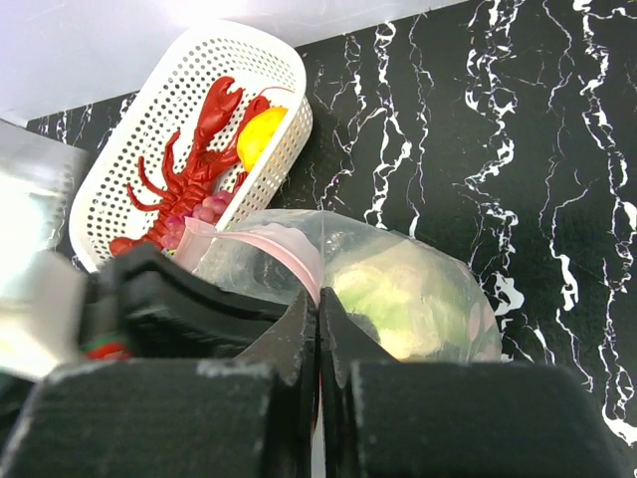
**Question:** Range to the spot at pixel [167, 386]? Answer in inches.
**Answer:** 1.3 inches

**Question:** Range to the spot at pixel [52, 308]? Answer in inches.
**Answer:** 4.3 inches

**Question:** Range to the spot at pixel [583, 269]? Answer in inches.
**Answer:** 14.2 inches

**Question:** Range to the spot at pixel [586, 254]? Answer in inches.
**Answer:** 14.3 inches

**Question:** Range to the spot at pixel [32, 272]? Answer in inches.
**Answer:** 4.2 inches

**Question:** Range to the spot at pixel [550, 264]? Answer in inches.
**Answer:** 14.6 inches

